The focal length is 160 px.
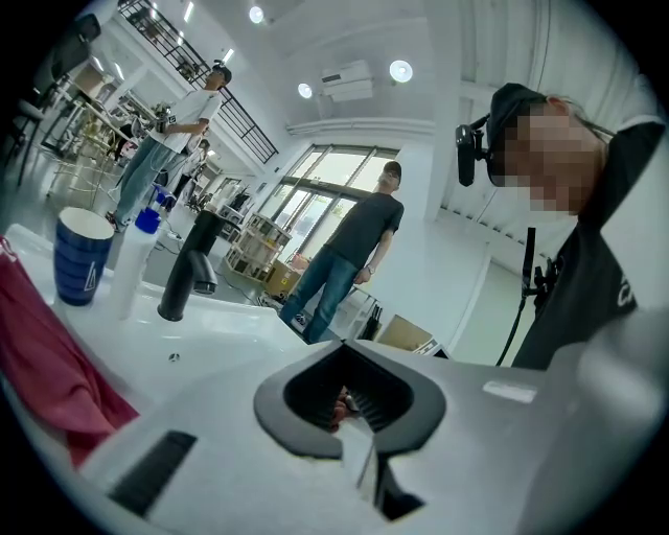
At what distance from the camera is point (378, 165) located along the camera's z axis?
3625 millimetres

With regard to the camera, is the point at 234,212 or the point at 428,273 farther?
the point at 234,212

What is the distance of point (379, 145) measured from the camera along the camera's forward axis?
3.797m

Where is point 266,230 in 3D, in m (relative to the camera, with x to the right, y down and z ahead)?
(-1.053, -0.470, 2.091)

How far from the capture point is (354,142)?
13.627ft

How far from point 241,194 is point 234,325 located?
5.272 m

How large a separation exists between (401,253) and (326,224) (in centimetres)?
186.4

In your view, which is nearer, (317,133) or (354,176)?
(354,176)

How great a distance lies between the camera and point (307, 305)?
2.448m

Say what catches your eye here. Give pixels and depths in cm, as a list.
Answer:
- person (349, 260): 105.0 cm

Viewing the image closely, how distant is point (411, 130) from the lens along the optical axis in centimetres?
299.5

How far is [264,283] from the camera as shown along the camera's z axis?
88.48 inches

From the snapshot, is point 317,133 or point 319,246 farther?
point 317,133

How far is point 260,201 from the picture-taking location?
14.737 feet

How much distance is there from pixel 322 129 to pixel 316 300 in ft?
17.745

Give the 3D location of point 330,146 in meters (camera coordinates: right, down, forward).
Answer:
(-0.324, -3.922, 4.591)

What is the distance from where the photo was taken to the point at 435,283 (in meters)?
2.134

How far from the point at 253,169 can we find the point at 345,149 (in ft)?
10.749
